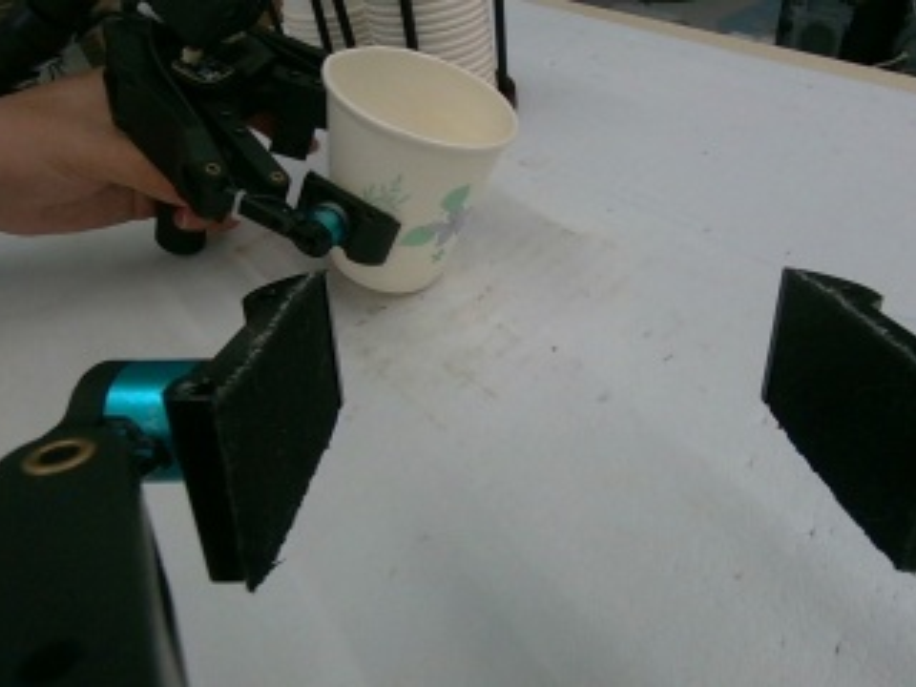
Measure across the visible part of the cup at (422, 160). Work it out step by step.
Physical span ≈ 9.6 cm
Opposite edges: (416, 52), (430, 281)
Span in pixels = √((430 − 416)² + (281 − 52)²) = 229 px
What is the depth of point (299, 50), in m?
0.277
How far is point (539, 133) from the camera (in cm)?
38.3
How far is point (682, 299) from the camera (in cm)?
26.2
